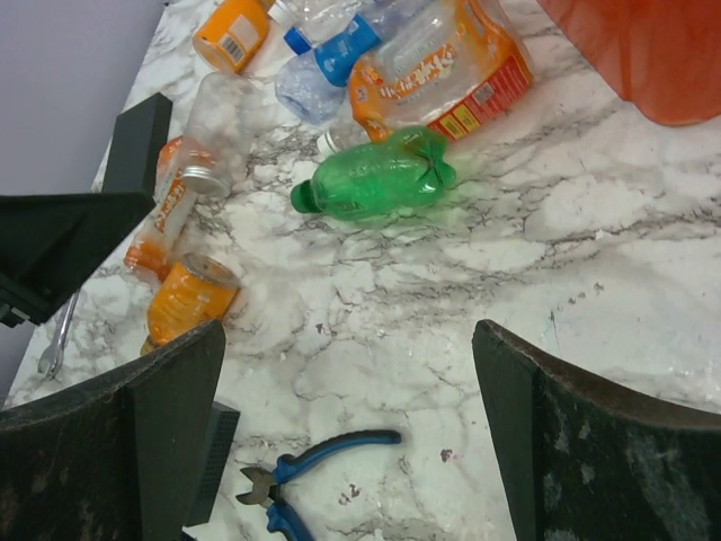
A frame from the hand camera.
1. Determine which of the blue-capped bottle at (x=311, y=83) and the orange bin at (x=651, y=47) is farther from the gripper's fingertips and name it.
the blue-capped bottle
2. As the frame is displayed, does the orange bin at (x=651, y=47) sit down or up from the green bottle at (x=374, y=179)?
up
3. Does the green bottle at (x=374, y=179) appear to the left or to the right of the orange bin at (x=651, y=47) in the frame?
left
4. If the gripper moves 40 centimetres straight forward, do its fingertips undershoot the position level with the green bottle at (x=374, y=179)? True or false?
false
